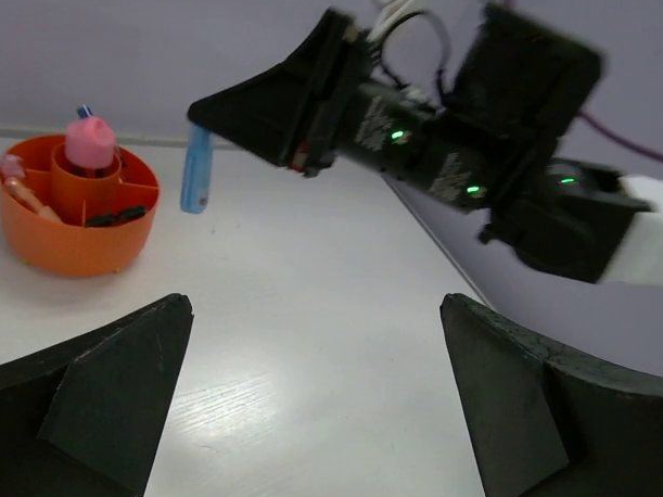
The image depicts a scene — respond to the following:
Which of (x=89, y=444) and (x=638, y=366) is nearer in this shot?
(x=89, y=444)

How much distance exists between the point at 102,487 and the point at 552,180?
277mm

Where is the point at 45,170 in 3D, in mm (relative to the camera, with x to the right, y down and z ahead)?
(-315, -85, 464)

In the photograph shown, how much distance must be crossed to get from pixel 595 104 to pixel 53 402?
0.820m

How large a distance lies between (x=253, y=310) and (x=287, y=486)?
0.691 ft

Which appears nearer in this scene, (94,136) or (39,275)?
(94,136)

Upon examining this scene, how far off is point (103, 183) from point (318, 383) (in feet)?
1.064

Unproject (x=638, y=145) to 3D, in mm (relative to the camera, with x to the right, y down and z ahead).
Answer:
(471, -157, 647)

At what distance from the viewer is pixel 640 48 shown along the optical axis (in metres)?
0.637

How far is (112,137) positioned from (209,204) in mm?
232

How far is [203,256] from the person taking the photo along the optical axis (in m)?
0.569

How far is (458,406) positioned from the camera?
59.1 centimetres

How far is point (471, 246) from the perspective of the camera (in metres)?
0.878

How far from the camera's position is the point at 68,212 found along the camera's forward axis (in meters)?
0.428

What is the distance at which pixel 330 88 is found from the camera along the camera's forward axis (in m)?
0.267

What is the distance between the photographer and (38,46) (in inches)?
20.83

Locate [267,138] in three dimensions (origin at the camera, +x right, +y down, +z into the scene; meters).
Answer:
(-0.042, -0.073, 0.282)

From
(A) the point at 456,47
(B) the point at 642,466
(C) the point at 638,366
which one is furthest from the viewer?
(A) the point at 456,47

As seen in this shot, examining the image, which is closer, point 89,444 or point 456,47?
point 89,444

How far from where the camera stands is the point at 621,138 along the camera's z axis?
2.177 ft

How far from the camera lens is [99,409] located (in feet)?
0.303

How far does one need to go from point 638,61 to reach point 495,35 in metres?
0.573

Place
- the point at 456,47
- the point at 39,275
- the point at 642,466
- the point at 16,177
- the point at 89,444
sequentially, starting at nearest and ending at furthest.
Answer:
1. the point at 642,466
2. the point at 89,444
3. the point at 16,177
4. the point at 39,275
5. the point at 456,47
